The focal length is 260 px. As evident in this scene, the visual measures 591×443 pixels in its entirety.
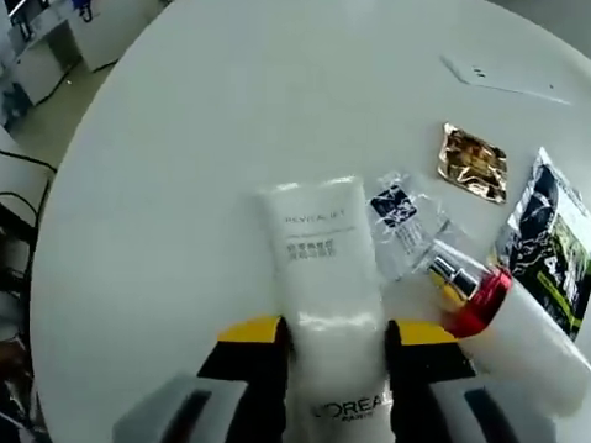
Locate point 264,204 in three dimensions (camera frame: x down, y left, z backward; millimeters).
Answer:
(-10, 18, -154)

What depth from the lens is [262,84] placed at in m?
0.207

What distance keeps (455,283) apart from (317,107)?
159mm

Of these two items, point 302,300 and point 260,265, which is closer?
point 302,300

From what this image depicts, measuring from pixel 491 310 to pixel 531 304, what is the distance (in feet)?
0.093

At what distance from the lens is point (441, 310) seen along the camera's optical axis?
12.3 cm

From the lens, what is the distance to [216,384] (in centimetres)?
6.6

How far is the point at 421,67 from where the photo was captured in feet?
0.708

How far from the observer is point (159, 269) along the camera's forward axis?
0.143 meters

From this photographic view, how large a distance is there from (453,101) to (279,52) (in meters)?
0.183

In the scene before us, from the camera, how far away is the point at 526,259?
4.92 inches

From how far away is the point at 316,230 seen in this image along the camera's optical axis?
0.374 feet

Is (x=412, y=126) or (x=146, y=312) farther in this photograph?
(x=412, y=126)

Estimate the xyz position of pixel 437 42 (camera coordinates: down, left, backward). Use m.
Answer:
(-0.236, -0.181, -0.245)

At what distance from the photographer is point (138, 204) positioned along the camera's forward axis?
16.3cm

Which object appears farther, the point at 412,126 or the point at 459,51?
the point at 459,51

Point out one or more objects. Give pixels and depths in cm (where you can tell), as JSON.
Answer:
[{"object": "dark green-black packet", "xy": [547, 242], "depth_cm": 12.6}, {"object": "gold foil sachet", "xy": [473, 162], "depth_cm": 16.0}, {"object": "flat white card", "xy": [505, 79], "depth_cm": 21.6}, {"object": "clear sachet", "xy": [401, 215]}, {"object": "white round counter", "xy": [215, 104], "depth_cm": 20.0}]

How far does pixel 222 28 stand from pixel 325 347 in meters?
0.371
